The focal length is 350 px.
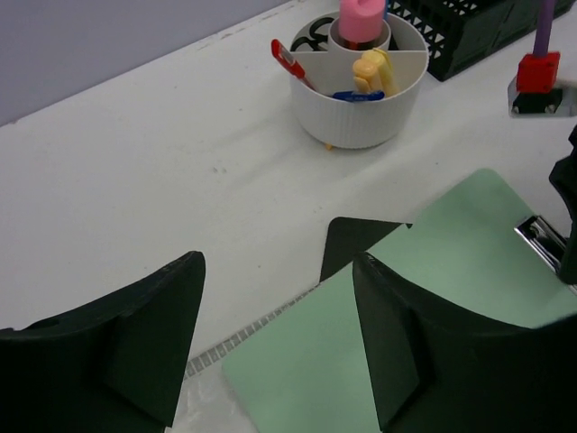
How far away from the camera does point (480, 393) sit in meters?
0.06

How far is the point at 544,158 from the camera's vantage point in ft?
1.33

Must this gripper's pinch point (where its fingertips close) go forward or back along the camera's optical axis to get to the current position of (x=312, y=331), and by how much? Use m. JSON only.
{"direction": "forward", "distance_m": 0.177}

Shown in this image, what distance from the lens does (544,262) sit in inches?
13.85

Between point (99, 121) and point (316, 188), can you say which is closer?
point (316, 188)

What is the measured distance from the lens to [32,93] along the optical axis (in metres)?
0.47

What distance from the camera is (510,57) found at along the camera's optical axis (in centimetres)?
48.1

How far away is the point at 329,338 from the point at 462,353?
0.921 ft

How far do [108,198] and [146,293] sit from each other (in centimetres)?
37.4

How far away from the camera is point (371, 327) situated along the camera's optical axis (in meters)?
0.12

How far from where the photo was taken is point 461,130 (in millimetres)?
431

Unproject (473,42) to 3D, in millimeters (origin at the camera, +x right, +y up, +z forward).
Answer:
(229, 223, 436)

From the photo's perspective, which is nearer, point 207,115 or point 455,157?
point 455,157

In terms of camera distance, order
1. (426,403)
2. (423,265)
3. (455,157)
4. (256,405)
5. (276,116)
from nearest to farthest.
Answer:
(426,403) < (256,405) < (423,265) < (455,157) < (276,116)

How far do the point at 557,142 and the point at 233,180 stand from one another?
38.9cm

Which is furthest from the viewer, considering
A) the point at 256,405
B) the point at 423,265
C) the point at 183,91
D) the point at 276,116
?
the point at 183,91

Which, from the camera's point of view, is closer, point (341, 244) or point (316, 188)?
point (341, 244)

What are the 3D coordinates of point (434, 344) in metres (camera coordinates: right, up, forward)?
(0.028, -0.024, 0.068)

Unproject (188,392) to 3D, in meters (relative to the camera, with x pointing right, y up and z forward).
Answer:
(-0.089, -0.150, 0.304)

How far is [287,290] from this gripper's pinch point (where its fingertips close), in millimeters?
215

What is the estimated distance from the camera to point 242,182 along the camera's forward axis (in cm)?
41.9

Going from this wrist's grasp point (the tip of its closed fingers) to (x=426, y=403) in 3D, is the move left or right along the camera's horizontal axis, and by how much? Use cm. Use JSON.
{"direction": "right", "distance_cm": 3.4}

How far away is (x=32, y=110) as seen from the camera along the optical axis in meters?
0.49

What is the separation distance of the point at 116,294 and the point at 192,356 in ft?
0.86

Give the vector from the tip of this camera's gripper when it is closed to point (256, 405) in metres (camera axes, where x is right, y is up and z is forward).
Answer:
(-0.024, -0.142, 0.152)

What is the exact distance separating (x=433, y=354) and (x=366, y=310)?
0.197 ft

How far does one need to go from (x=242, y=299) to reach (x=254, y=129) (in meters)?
0.22
